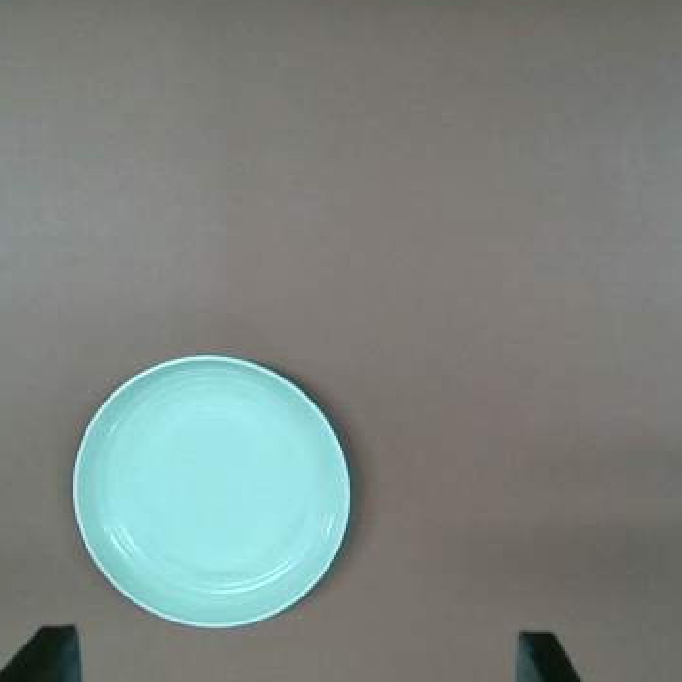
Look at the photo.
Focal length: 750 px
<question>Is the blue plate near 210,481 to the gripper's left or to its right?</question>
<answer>left</answer>
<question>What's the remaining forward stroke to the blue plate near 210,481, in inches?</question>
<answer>15 in</answer>
